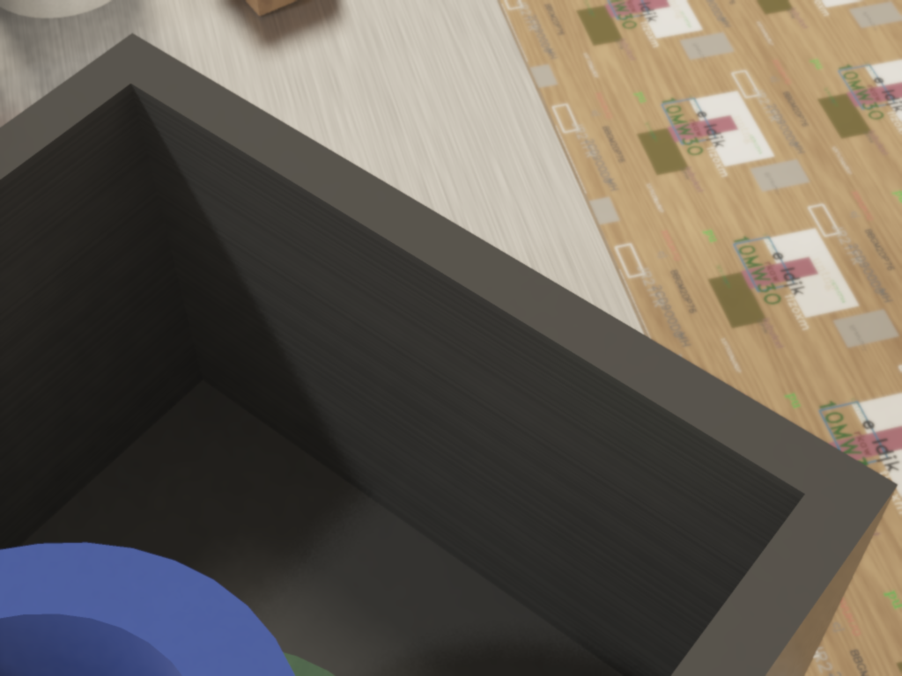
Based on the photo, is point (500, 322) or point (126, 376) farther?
point (126, 376)

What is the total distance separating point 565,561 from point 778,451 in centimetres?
8.9

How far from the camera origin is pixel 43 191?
1.034ft

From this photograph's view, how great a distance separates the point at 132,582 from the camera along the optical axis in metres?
0.264

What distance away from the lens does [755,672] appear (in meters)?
0.234

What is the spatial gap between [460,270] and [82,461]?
0.149 metres

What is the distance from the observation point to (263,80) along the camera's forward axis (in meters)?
0.496

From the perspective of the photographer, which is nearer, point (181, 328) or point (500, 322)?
point (500, 322)

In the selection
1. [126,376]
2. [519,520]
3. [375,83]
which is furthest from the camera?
[375,83]

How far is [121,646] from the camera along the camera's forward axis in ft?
0.858

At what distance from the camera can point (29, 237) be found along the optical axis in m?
0.319

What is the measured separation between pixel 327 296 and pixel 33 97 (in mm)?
216

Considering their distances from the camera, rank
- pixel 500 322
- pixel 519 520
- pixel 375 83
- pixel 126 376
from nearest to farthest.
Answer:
pixel 500 322 < pixel 519 520 < pixel 126 376 < pixel 375 83

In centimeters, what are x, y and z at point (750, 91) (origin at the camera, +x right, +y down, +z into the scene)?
(37.7, -31.1, 176.6)

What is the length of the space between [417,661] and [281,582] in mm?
43

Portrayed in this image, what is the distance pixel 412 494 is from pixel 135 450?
8.6 centimetres

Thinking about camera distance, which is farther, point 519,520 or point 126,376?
point 126,376

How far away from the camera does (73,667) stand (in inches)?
10.69

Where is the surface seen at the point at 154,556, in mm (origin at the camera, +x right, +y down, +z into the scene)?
(-57, 42, 269)

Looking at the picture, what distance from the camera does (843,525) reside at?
251mm

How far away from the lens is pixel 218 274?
358mm

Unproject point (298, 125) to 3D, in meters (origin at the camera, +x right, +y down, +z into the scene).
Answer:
(-0.053, -0.073, 0.483)
